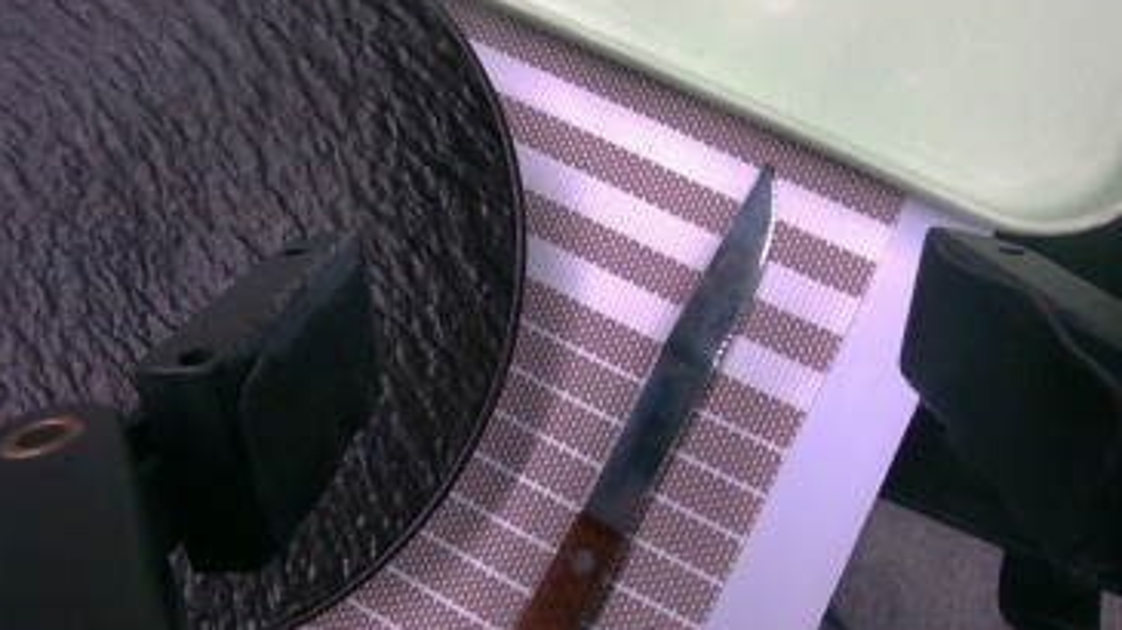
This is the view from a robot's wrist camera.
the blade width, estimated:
1.5 cm
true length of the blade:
10.1 cm
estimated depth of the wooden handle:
17.2 cm
